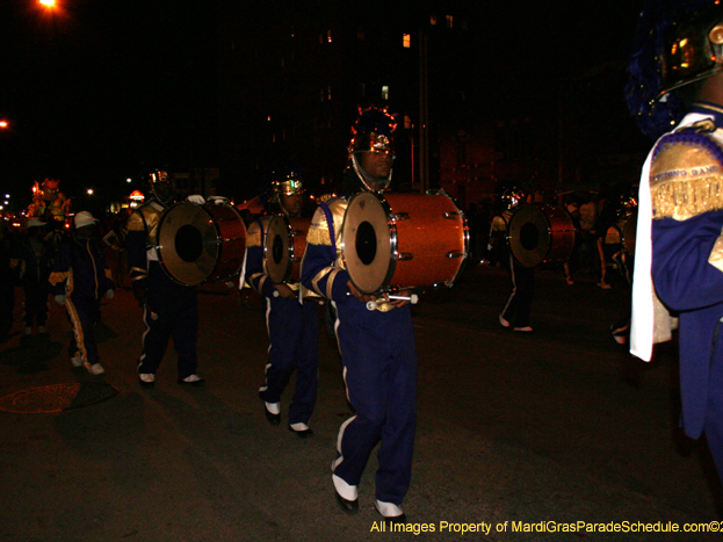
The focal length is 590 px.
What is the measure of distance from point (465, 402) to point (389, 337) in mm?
2665

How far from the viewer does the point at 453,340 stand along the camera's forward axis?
8812mm

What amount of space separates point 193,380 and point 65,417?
4.72 ft

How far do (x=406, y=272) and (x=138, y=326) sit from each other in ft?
27.9

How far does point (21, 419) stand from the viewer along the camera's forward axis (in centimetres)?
552

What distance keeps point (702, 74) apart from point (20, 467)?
4.93 m

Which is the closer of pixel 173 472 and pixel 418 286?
pixel 418 286

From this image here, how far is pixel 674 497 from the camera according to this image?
3.81 m

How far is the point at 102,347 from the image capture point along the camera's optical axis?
8848 mm

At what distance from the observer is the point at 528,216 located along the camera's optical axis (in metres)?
9.09

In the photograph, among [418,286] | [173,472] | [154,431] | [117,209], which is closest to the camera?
[418,286]

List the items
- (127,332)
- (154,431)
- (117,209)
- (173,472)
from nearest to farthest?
(173,472), (154,431), (127,332), (117,209)

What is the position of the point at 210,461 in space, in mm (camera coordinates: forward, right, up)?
(4527, -1169, -1475)

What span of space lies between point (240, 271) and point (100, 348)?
383 centimetres

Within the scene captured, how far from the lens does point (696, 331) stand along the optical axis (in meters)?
1.88

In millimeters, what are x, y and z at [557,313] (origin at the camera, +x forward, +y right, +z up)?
(11017, 3675, -804)

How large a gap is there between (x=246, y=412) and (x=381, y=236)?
3054 mm

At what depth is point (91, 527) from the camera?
3.53m

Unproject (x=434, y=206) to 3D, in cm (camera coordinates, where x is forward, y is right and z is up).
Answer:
(362, 45, 40)

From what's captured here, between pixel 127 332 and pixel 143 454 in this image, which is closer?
pixel 143 454

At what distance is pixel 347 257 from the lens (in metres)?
3.65

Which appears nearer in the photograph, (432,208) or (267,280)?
(432,208)

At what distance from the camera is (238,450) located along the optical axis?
475cm
